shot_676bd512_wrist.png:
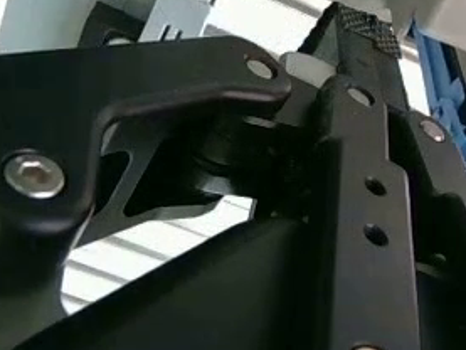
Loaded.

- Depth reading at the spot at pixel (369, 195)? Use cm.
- 9.0 centimeters
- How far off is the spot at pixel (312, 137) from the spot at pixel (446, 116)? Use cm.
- 16.0 centimeters
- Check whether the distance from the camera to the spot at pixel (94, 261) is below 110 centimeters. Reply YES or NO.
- YES
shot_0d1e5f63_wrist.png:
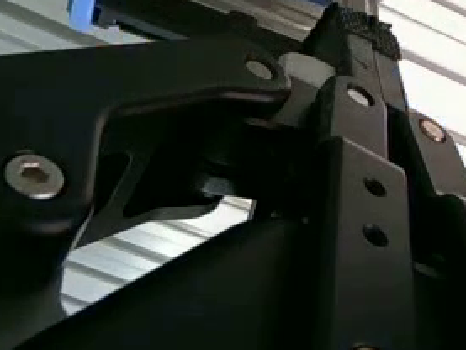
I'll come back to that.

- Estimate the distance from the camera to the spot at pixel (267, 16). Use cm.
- 22.1 centimeters
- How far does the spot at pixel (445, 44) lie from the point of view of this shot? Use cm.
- 38.1 centimeters
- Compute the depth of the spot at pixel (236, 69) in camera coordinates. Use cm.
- 10.9 centimeters
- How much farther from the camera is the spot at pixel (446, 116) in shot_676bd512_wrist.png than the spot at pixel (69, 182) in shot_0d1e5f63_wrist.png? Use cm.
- 17.5 centimeters
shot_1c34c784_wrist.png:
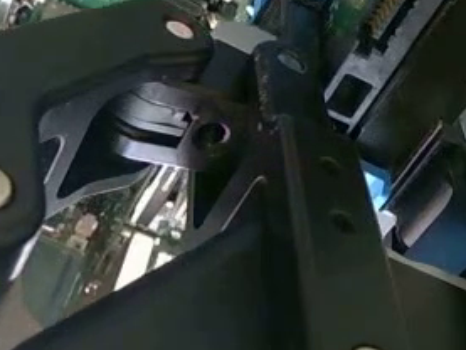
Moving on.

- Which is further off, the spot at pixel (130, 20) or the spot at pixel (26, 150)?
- The spot at pixel (130, 20)
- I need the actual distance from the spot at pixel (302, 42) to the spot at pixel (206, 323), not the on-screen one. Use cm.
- 7.6 centimeters
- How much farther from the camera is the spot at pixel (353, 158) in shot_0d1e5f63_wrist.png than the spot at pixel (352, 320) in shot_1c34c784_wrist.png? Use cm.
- 2.8 centimeters
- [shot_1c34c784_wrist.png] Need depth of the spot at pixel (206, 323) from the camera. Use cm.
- 7.2 centimeters
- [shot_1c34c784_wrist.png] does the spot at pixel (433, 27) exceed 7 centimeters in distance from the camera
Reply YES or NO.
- YES
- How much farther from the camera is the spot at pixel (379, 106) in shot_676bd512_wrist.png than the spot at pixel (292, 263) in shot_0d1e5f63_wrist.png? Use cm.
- 3.2 centimeters
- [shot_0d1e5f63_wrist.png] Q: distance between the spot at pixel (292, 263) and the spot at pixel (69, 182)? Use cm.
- 2.9 centimeters
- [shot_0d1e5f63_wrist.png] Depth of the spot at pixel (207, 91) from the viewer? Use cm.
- 10.2 centimeters
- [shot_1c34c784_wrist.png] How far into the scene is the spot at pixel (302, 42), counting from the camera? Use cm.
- 13.3 centimeters
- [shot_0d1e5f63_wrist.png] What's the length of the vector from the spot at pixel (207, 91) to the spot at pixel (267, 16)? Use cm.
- 12.7 centimeters
